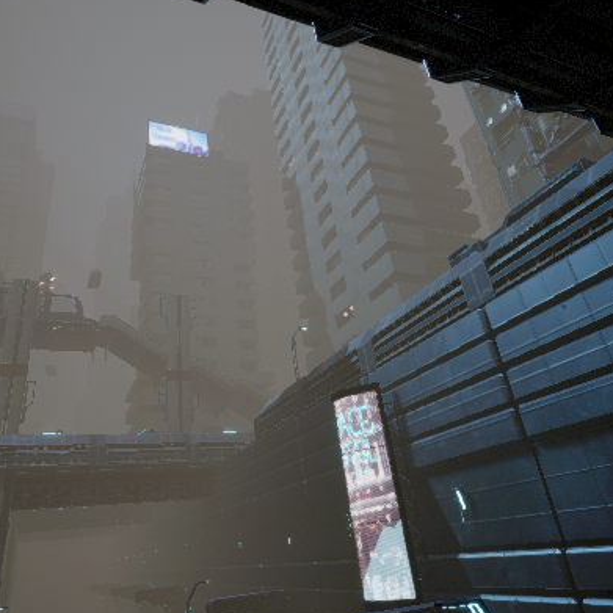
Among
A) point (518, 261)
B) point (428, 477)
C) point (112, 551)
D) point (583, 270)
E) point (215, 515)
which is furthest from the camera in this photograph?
point (112, 551)

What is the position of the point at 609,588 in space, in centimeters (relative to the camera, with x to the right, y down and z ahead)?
(606, 565, 1090)

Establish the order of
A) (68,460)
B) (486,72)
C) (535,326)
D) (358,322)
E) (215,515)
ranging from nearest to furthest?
(486,72) < (535,326) < (68,460) < (215,515) < (358,322)

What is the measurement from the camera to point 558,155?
26557 mm

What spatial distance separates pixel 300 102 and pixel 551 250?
55.2m

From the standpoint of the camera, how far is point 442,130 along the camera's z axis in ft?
180

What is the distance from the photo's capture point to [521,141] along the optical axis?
29.5m

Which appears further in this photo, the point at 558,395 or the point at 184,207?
the point at 184,207

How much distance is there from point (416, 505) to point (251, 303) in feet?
188

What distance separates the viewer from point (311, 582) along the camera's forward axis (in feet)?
70.3

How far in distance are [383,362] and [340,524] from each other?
6.70m

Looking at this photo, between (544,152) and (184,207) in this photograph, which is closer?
(544,152)

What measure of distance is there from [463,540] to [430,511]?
1.39 m

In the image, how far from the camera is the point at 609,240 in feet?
37.1

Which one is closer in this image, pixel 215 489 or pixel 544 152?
pixel 544 152

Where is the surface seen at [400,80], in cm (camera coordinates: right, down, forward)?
(1042, -2534, 5564)

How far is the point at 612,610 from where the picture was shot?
35.5 ft

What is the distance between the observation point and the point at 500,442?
13471mm

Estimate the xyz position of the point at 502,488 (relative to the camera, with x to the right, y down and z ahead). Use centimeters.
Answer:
(501, 464, 1360)

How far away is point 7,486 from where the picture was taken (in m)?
28.5

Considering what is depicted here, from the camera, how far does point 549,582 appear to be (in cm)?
1205

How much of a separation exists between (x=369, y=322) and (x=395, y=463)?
2807 cm

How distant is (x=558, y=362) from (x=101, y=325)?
43.7m
